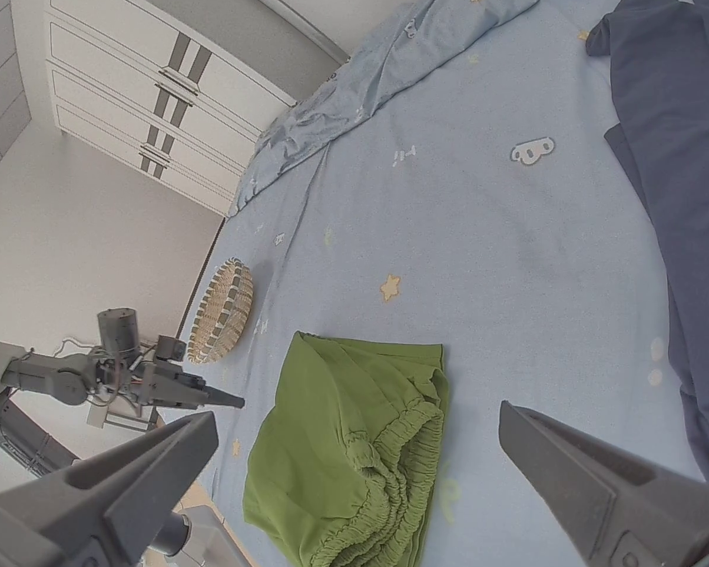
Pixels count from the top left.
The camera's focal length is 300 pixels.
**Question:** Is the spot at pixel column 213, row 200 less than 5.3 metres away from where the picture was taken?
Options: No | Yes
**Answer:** Yes

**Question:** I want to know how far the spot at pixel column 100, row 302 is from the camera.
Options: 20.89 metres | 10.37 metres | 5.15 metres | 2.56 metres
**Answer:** 2.56 metres

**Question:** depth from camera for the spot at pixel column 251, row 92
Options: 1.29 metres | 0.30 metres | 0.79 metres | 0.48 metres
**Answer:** 1.29 metres

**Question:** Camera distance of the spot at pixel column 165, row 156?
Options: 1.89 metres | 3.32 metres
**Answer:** 1.89 metres

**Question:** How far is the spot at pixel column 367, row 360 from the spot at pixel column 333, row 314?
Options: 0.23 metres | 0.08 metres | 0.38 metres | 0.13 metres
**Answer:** 0.13 metres

